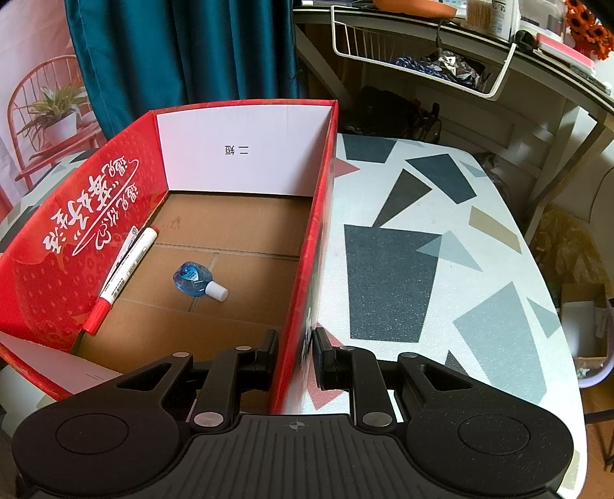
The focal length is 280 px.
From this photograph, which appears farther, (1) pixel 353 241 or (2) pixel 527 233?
(2) pixel 527 233

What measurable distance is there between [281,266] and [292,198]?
11.3cm

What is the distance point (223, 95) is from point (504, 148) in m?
0.985

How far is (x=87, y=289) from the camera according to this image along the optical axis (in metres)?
0.222

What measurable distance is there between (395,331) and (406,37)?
58.1 centimetres

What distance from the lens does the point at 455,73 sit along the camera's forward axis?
413 millimetres

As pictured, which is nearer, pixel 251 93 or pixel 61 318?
pixel 61 318

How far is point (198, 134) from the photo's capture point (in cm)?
30.4

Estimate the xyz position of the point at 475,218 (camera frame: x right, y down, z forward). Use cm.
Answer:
(26.9, -6.9, 36.4)

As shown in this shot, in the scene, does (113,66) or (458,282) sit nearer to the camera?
(458,282)

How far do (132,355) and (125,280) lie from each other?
0.095 m

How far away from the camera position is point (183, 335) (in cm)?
20.6

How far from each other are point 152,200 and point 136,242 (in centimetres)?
7.1

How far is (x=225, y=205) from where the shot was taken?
0.347 m

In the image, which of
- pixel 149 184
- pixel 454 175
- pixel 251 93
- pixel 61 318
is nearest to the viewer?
pixel 61 318

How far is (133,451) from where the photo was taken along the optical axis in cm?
4.3

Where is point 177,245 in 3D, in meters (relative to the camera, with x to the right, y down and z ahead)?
(-0.136, -0.021, 0.301)

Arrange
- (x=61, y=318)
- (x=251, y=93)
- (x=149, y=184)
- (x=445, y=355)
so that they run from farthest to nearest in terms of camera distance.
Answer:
(x=251, y=93) > (x=149, y=184) > (x=445, y=355) > (x=61, y=318)

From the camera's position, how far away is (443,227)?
34.9cm

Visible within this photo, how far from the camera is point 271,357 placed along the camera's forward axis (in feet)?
0.322

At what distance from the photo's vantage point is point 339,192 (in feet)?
1.312

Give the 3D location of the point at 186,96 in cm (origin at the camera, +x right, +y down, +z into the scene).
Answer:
(-24.6, -37.1, 51.6)

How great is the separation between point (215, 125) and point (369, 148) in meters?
0.313
